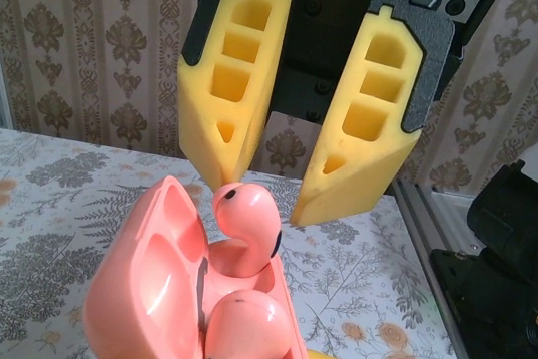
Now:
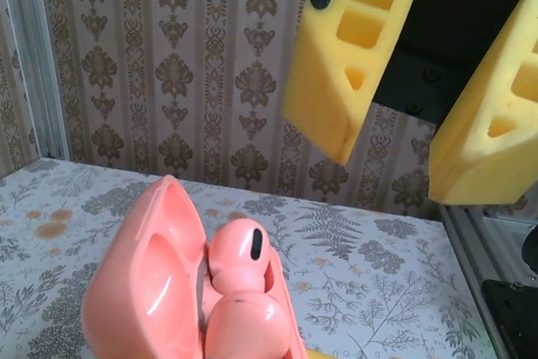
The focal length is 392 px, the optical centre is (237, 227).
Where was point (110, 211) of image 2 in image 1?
[58, 181]
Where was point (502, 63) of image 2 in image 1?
moved
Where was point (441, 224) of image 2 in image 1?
[393, 197]
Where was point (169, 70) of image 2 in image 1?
[121, 34]
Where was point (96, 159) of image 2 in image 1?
[43, 129]
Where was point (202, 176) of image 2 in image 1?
[158, 149]
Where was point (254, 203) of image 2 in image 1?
hidden
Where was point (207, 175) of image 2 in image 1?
[163, 148]
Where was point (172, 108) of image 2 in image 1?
[125, 76]
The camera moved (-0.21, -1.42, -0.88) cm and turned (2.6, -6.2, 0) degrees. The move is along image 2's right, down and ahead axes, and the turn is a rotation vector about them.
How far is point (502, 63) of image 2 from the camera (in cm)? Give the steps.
Same point in image 1: it moved, so can't triangulate
Estimated depth ≈ 9.1 cm
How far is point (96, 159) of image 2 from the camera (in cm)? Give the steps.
Same point in image 1: (43, 129)
Lens distortion: small
Without the rotation = (43, 129) rotated by (-2.6, 6.2, 0) degrees = (95, 152)
Parallax in y = 152 - 159 = -7 px, too small to triangulate
Estimated depth ≈ 78.5 cm
